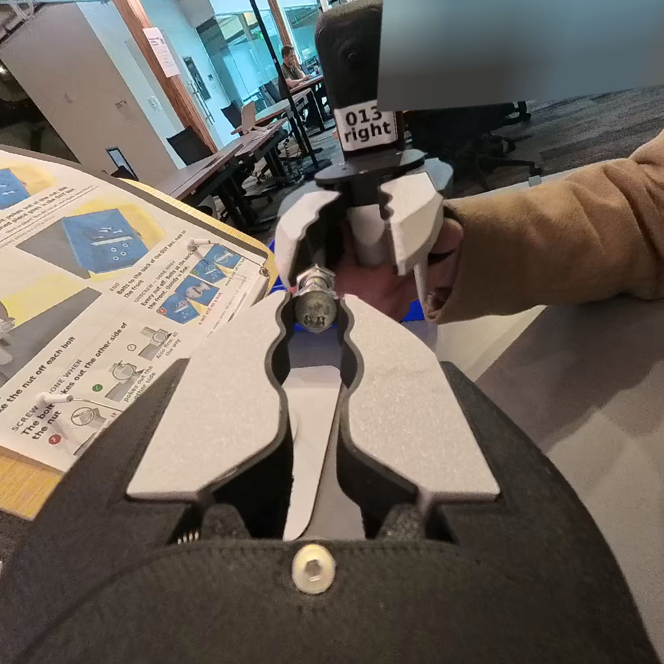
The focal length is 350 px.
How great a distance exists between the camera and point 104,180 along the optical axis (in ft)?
1.276

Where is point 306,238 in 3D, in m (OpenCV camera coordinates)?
(-0.013, -0.046, 0.167)

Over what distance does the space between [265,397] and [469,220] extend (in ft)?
0.915

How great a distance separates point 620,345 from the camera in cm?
36.8

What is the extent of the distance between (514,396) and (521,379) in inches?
0.95

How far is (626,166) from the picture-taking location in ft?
1.129

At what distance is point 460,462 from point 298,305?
0.257 ft

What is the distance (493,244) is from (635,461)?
0.678 feet

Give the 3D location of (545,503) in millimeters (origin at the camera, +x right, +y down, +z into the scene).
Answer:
(37, 30, 63)

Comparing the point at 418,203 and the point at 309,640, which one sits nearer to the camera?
the point at 309,640

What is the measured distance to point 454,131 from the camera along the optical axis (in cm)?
195.9

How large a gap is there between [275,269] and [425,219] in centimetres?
29.2

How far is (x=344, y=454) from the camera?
7.3 cm

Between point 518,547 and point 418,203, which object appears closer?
point 518,547

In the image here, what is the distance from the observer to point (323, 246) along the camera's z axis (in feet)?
0.646

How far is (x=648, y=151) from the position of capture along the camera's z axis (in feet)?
1.124

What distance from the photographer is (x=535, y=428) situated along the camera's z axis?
339mm

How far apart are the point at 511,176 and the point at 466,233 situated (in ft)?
8.014

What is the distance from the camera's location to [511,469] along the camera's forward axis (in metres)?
0.068

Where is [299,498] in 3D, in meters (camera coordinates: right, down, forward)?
(-0.035, 0.172, 0.366)
